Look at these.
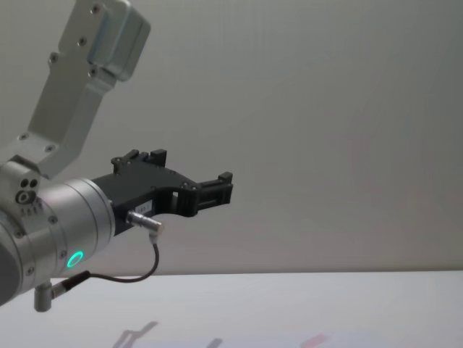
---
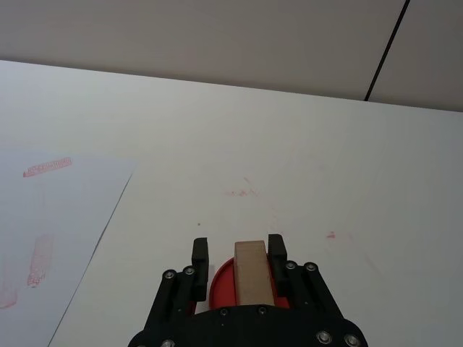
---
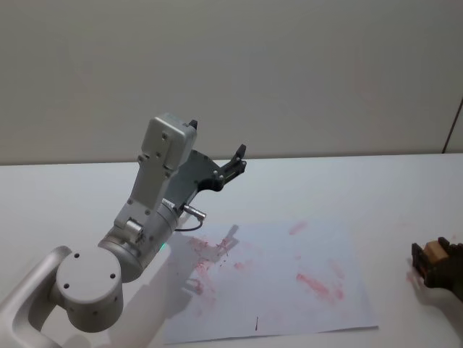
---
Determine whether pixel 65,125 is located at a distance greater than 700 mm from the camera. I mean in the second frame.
nope
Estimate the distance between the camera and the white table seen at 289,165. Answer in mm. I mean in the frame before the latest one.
292 mm
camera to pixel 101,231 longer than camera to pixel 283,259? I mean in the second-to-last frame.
yep
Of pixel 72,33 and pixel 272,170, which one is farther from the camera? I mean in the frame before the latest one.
pixel 72,33
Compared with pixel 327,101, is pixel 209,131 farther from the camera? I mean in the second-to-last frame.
nope
